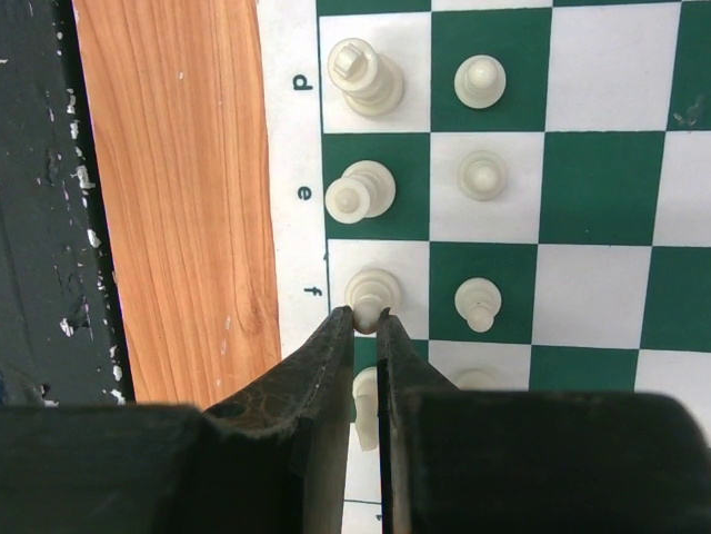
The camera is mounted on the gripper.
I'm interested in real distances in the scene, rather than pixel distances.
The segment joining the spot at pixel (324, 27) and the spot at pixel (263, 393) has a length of 12.3cm.
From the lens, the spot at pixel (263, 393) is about 8.6cm away.
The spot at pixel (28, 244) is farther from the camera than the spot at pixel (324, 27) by 4.5cm.
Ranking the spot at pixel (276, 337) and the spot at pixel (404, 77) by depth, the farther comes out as the spot at pixel (276, 337).
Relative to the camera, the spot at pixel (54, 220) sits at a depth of 19.6cm.
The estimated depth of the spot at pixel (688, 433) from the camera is 3.2cm.
